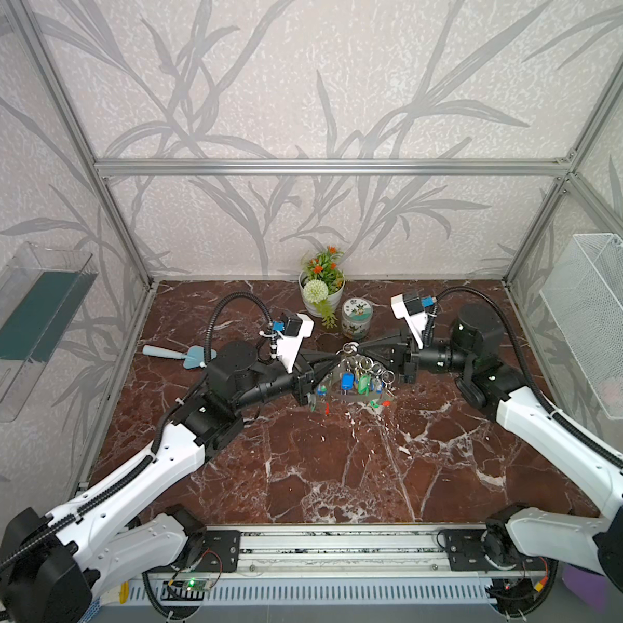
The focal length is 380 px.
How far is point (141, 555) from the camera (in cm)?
55.1
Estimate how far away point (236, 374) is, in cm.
53.9
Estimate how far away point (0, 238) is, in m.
0.707
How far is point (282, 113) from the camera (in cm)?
89.5
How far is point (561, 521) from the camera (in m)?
0.556
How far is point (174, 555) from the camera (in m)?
0.627
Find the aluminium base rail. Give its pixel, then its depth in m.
(286, 553), 0.760 m
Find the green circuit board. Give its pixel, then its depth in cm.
(172, 591), 73.1 cm
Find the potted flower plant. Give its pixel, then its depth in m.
(321, 280), 1.026 m
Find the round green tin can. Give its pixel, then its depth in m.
(356, 311), 1.040 m
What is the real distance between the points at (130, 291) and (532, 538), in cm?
118.8
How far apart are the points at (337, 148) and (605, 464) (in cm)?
82.9
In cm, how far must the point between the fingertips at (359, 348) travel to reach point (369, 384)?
7.1
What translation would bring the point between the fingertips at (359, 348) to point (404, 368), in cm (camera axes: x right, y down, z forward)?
6.7, 2.8, -5.5
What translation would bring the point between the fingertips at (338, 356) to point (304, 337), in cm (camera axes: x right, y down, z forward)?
-5.8, -4.0, -7.4
